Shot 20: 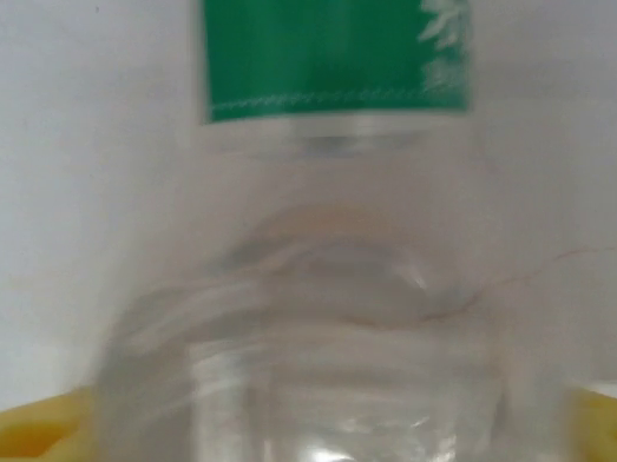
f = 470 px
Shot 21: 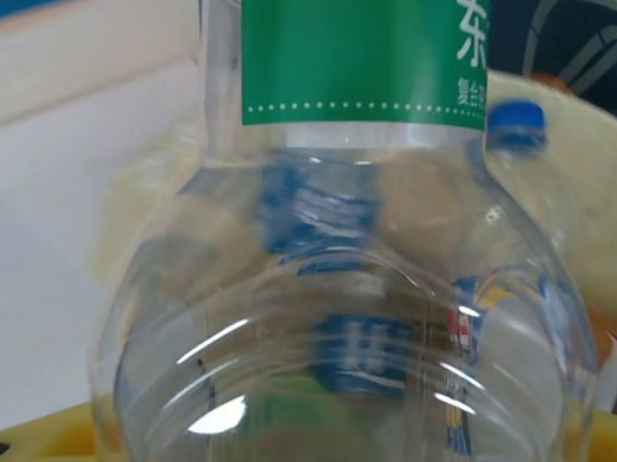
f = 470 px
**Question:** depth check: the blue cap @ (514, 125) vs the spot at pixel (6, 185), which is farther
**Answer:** the spot at pixel (6, 185)

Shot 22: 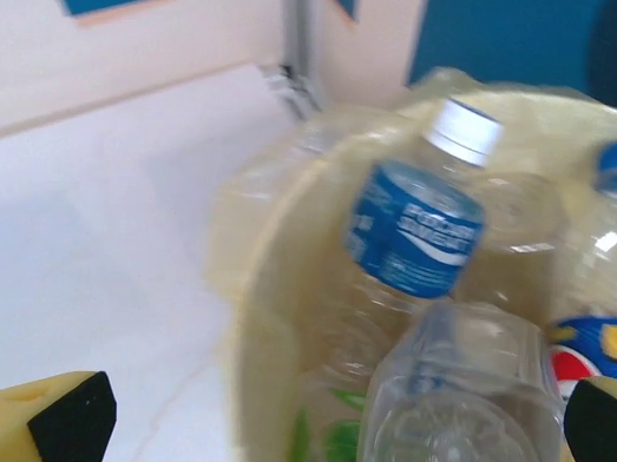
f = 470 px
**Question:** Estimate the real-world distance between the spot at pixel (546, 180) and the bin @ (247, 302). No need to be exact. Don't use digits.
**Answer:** eighteen centimetres

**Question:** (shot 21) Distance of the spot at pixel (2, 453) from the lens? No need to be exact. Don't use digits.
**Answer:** six centimetres

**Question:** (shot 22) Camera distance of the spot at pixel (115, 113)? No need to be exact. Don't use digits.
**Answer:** sixty-three centimetres

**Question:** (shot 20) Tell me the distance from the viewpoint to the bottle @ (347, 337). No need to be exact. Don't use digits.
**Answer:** ten centimetres

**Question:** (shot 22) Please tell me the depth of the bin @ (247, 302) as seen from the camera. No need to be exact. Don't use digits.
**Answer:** seventeen centimetres

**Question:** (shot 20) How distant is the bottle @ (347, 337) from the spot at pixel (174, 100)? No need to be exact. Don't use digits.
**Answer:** six centimetres

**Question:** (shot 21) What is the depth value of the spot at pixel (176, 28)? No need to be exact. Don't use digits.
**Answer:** sixty-four centimetres

